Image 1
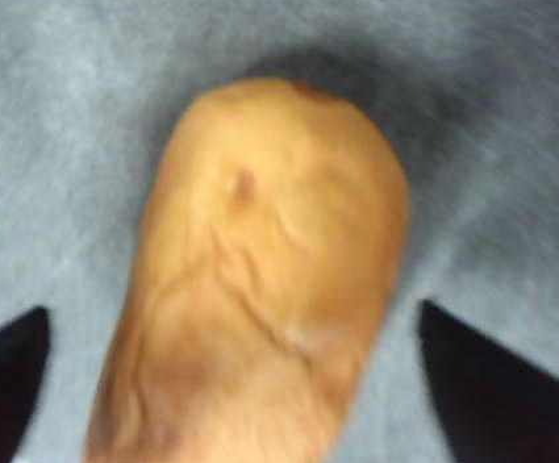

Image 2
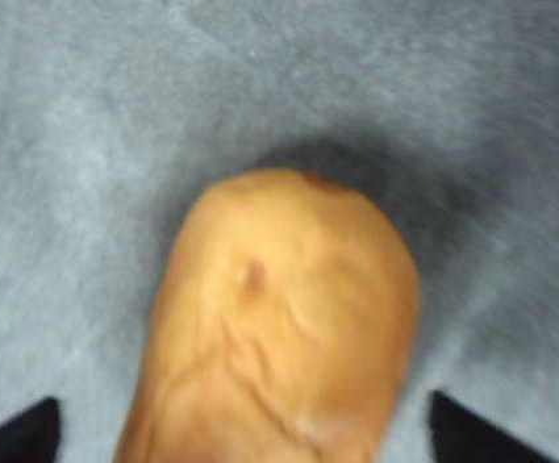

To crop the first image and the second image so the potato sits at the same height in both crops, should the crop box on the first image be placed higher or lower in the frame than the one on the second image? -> higher
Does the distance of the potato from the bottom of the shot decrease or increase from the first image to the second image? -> decrease
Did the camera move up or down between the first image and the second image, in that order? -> up
